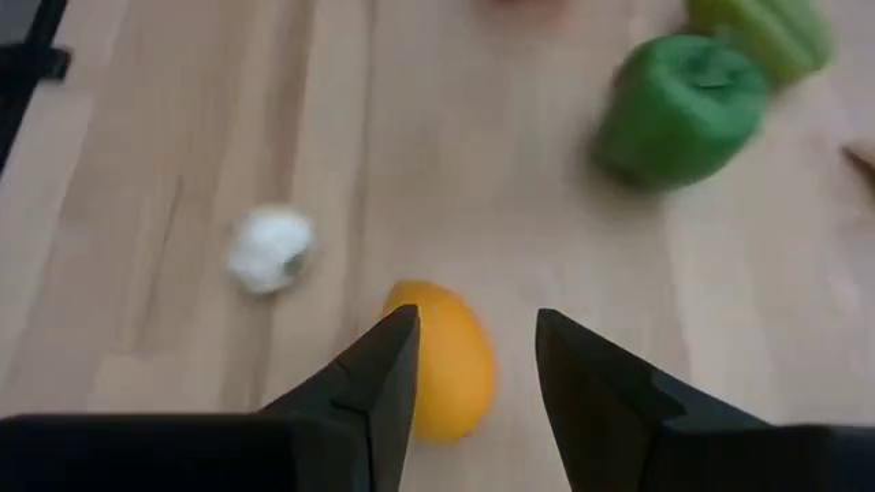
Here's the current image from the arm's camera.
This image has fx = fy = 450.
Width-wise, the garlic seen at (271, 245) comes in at 1.4 inches.
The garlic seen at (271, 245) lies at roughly 8.9 inches from the camera.
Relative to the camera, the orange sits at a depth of 7.8 inches.
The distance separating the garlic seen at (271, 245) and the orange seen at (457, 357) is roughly 4.3 inches.
